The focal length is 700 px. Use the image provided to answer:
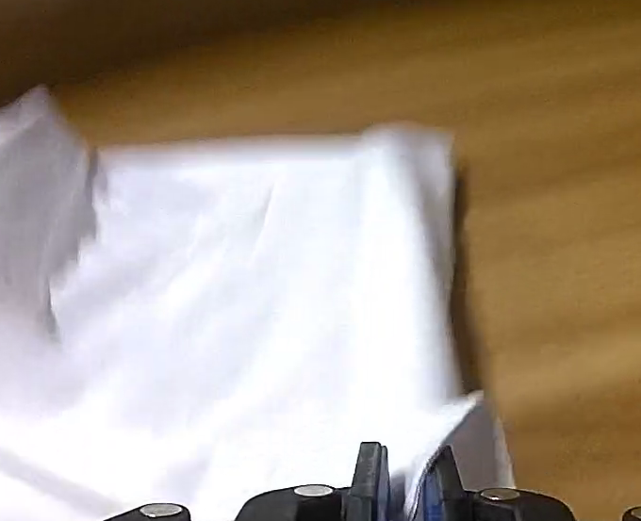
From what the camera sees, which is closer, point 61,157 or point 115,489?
point 115,489

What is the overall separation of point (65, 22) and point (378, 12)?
18.7 cm

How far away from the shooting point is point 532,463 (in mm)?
193

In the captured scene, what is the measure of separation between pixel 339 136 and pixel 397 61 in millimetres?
66

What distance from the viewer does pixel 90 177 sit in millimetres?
303

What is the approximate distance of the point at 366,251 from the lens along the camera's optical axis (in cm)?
25.1

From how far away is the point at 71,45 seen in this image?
15.49 inches

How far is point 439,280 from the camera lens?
0.238m

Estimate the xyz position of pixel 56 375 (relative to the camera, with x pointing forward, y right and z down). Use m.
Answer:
(0.240, -0.097, 0.040)

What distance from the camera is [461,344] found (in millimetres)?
226

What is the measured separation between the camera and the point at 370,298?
0.236m

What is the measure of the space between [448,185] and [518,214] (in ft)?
0.103

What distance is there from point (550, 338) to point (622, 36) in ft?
0.665

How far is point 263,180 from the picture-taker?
287mm

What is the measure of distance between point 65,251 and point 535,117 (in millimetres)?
211

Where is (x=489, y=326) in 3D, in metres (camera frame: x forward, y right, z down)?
(0.229, 0.057, 0.022)

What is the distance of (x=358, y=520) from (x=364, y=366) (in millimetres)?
125

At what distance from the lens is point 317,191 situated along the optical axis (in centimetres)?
27.7

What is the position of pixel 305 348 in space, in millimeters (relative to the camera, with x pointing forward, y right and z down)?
(229, -5, 29)
